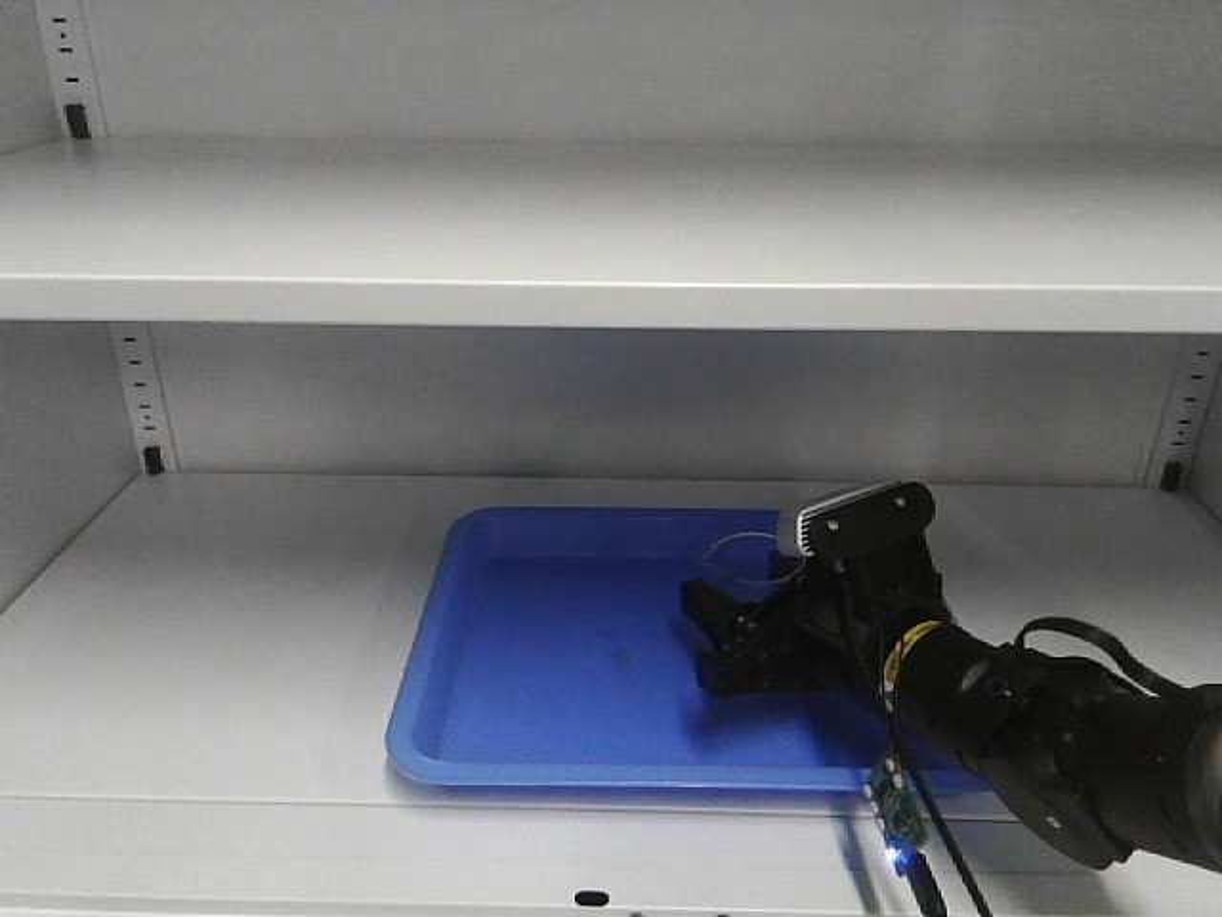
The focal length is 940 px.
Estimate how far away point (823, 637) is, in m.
0.483
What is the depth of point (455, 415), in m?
0.800
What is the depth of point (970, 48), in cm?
67.2
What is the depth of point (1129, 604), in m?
0.654
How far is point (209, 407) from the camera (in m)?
0.804
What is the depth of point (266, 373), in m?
0.788
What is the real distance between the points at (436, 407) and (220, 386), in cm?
18.4
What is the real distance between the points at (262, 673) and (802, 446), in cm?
46.2
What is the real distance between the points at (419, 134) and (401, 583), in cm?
33.3
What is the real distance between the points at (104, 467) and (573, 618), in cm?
41.4
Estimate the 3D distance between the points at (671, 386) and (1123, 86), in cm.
39.5
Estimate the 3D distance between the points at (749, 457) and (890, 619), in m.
0.358
